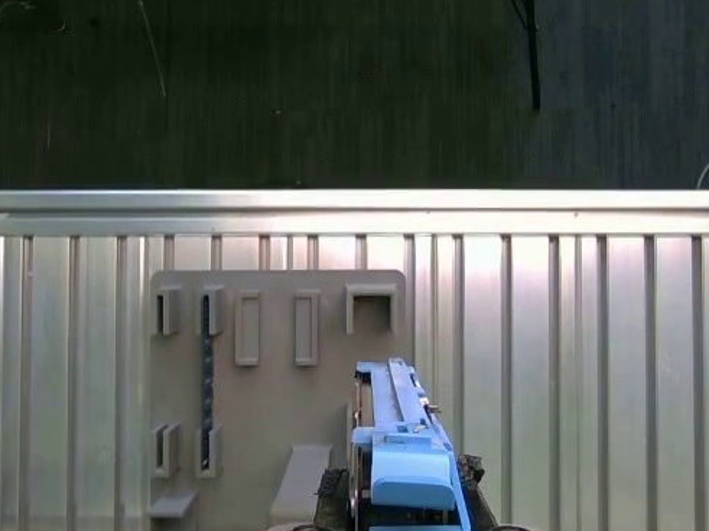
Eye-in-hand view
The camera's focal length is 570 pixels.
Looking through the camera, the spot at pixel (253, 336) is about 17.8 in away.
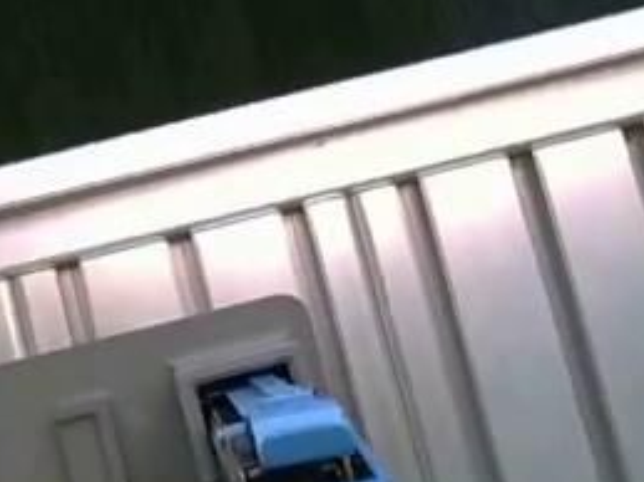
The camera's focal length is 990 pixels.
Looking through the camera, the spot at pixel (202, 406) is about 11.8 in away.
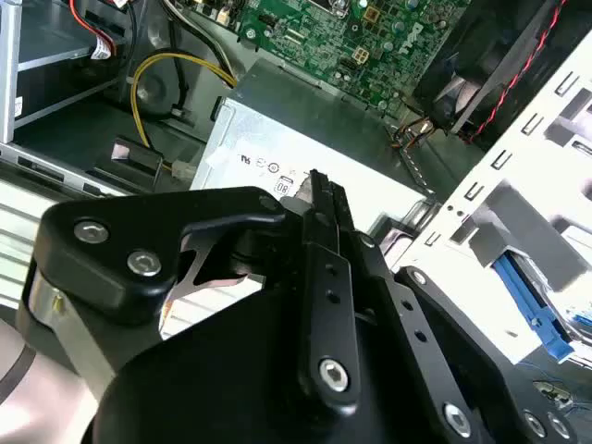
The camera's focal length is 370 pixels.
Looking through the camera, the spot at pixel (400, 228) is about 9.0 in away.
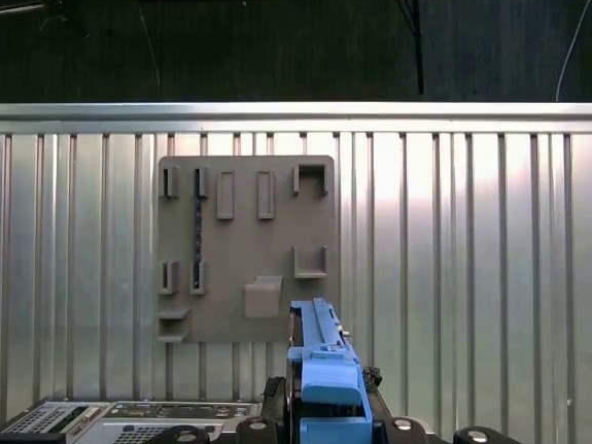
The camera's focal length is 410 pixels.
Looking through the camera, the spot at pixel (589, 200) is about 19.0 in away.
